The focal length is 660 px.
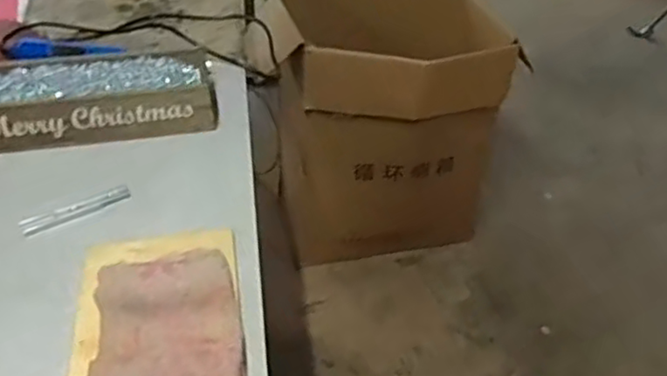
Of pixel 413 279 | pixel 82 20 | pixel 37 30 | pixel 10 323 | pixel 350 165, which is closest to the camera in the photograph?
pixel 10 323

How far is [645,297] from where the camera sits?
1450 millimetres

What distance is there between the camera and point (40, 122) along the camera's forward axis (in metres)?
0.801

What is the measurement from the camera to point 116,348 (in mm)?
578

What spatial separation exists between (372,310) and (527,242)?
514 mm

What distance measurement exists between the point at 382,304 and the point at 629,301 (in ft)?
1.861

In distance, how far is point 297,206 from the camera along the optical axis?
165.8 centimetres

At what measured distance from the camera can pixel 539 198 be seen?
6.238 ft

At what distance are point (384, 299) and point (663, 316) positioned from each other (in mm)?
637

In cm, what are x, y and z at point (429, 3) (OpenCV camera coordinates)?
(22.3, -42.3, 151.9)

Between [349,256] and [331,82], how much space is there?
1.627ft

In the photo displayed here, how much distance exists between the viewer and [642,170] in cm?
190.7

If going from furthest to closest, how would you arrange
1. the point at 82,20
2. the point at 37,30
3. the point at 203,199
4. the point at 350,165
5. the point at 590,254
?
the point at 590,254 → the point at 350,165 → the point at 82,20 → the point at 37,30 → the point at 203,199

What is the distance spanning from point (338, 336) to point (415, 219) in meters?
0.338

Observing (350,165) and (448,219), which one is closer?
(350,165)

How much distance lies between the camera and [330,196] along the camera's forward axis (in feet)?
4.973

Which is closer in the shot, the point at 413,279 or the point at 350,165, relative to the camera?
the point at 350,165

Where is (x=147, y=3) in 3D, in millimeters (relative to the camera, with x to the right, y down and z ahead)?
(-311, -310, 1148)

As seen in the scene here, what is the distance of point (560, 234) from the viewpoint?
6.028 ft

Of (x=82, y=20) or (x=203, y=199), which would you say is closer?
(x=203, y=199)

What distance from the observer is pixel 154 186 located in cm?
76.6

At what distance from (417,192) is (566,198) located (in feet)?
1.850

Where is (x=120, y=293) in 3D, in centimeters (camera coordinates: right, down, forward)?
(-19.5, 9.7, 61.7)
